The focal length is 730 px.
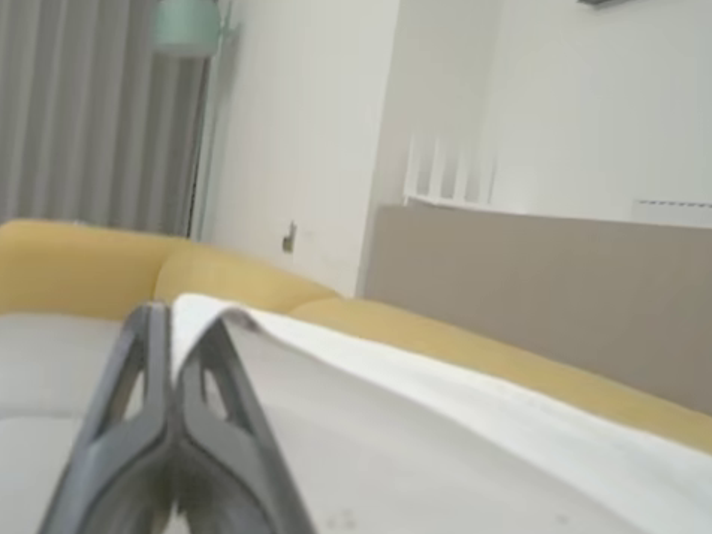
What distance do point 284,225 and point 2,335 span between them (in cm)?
98.3

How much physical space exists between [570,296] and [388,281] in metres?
0.606

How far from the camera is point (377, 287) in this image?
1.873 metres

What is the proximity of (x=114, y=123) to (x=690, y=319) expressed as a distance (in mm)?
3004

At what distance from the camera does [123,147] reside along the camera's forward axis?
3.526 meters

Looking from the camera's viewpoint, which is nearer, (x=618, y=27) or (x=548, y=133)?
(x=618, y=27)

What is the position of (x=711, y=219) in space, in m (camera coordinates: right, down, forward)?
(0.489, -0.068, 1.178)

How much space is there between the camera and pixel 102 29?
135.12 inches

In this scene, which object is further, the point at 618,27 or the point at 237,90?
the point at 237,90

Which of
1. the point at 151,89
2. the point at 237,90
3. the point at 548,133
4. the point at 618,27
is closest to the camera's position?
the point at 618,27

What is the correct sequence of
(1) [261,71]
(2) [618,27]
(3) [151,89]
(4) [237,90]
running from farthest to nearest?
(3) [151,89]
(4) [237,90]
(1) [261,71]
(2) [618,27]

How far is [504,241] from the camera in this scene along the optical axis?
145.7 centimetres

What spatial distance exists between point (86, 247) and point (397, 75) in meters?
1.364

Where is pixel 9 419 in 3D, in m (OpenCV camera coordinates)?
(-0.681, 0.309, 1.351)

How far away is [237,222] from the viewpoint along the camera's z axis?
2935mm

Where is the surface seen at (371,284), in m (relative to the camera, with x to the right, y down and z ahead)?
(0.033, 0.045, 1.904)

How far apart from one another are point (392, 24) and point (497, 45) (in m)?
0.284

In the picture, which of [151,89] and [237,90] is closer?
[237,90]

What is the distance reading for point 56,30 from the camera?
333.3 cm

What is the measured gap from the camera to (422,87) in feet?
6.365

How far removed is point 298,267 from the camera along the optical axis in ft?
7.512

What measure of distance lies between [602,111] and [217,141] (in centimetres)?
203.3

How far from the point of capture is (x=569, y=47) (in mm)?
1774
